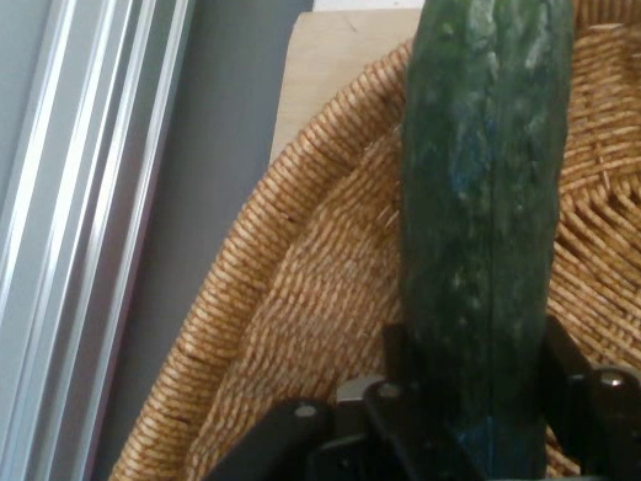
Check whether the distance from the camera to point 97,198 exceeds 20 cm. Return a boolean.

true

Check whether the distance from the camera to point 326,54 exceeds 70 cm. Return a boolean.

false

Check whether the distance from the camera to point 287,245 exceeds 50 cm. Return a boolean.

false

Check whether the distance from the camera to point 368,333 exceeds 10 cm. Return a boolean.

true

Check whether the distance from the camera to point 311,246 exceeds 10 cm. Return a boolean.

true

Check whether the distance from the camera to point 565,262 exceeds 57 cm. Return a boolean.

false

